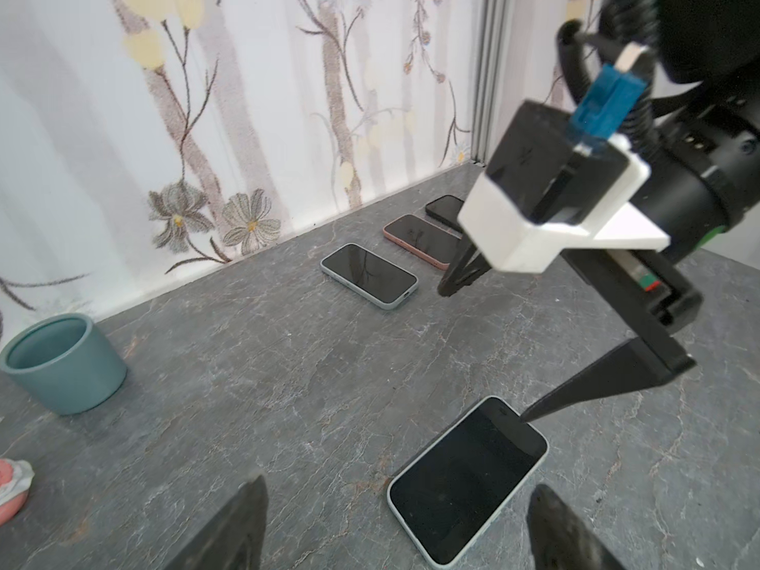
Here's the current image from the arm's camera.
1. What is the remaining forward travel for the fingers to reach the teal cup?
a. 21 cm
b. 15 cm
a. 21 cm
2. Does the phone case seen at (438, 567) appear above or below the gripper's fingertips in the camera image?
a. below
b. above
a. below
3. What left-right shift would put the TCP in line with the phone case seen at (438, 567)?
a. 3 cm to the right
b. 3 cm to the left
a. 3 cm to the right
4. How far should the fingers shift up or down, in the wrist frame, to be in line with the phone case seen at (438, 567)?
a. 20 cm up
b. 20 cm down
b. 20 cm down
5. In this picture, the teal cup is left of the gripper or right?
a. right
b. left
b. left
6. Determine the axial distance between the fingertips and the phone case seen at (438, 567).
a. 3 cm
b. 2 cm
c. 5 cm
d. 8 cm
d. 8 cm
